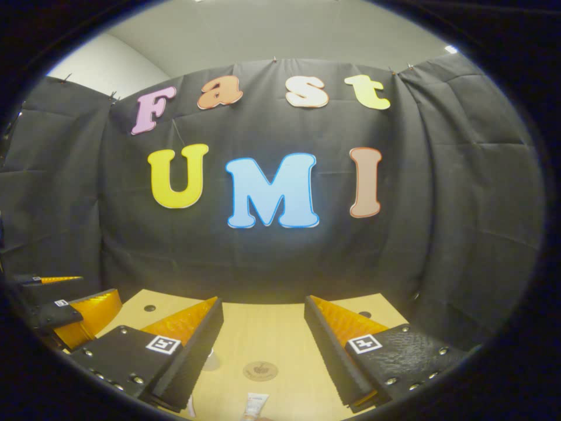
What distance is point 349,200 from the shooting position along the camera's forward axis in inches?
26.28

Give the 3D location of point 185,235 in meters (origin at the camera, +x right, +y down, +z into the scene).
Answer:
(-0.377, 0.111, 0.669)

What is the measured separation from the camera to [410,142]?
0.652 metres

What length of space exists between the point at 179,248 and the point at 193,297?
0.271m

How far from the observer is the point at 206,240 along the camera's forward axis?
67.3 centimetres

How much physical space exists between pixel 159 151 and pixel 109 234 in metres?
0.552

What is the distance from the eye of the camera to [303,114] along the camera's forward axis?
0.668 meters

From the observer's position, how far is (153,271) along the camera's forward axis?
0.672 meters

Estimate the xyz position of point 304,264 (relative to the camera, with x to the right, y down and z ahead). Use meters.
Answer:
(0.095, 0.233, 0.682)

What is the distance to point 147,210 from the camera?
657 mm

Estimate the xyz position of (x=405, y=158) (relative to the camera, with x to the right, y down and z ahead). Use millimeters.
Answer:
(556, -260, 658)

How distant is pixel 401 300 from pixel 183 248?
105.6cm

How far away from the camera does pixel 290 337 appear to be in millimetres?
458

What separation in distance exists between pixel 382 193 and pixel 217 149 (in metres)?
0.685

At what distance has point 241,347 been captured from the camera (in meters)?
0.400

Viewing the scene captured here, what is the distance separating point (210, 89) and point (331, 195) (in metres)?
0.792

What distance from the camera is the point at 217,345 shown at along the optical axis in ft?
1.276

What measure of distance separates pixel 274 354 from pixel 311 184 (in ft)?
2.123
